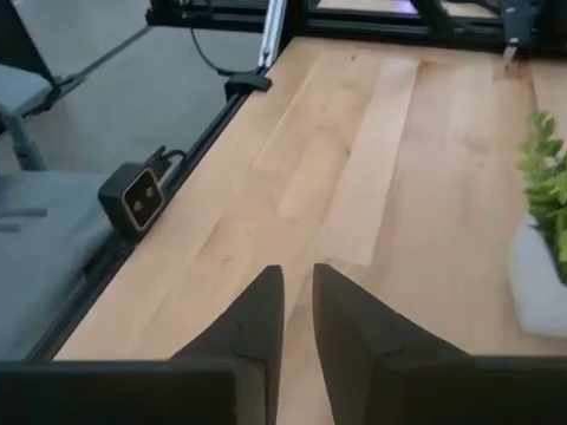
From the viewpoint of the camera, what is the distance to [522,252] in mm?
254

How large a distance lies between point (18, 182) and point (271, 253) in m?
0.572

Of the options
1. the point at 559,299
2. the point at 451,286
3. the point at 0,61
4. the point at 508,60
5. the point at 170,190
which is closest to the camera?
the point at 559,299

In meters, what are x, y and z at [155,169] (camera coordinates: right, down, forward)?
(-0.117, -0.039, 0.345)

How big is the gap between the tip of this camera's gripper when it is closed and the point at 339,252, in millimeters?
216

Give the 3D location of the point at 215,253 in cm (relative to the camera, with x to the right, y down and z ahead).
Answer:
(-5.9, 3.5, 32.6)

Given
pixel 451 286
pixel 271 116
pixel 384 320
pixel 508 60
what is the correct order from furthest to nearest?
pixel 508 60
pixel 271 116
pixel 451 286
pixel 384 320

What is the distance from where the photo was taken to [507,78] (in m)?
0.496

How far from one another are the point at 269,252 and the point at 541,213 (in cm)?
19.0

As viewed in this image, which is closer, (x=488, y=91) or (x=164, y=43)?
(x=488, y=91)

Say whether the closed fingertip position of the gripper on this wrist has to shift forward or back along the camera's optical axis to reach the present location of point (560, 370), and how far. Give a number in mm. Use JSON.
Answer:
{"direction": "back", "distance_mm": 72}

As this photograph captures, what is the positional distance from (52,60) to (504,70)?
9.545 ft

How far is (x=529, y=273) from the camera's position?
0.814 ft

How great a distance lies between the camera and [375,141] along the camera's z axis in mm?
424

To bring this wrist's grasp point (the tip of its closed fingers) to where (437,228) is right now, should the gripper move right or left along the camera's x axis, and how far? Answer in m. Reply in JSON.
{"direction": "right", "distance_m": 0.127}

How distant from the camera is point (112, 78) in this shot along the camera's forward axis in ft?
7.673

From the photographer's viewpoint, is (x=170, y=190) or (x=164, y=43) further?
(x=164, y=43)

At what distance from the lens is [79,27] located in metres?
2.954

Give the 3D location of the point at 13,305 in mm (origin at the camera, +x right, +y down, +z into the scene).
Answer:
(-362, 124, 490)

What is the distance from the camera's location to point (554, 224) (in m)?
0.215

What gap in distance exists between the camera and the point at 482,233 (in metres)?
0.329

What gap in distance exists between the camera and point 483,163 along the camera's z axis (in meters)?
0.389

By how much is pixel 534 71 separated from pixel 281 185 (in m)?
0.378

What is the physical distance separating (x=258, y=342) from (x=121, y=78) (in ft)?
8.615

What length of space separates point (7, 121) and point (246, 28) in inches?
18.47

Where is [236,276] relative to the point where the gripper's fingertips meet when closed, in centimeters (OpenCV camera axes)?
(-4.2, 3.2, 19.9)
